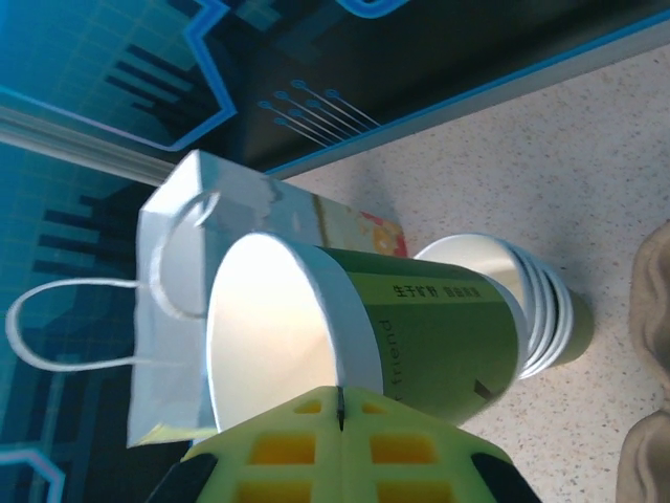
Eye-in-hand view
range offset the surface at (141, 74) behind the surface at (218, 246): 22.4 centimeters
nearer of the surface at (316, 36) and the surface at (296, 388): the surface at (296, 388)
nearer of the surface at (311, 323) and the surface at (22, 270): the surface at (311, 323)
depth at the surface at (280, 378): 16.5 centimeters
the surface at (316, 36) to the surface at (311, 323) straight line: 36.2 centimeters
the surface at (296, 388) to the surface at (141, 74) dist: 50.4 centimeters
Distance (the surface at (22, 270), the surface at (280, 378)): 67.6 centimeters
